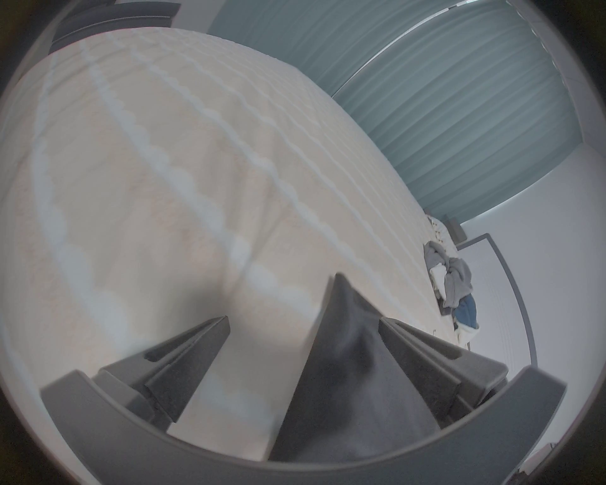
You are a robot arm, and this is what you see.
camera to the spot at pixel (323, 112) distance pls 40.3 centimeters.
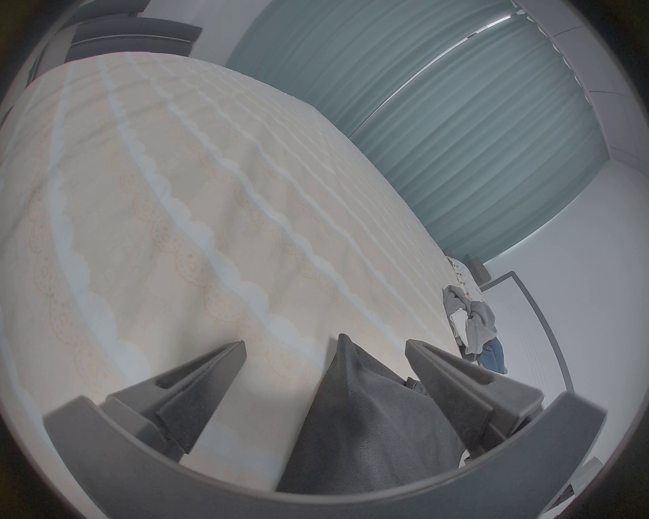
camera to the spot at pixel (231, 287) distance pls 10.4 centimeters.
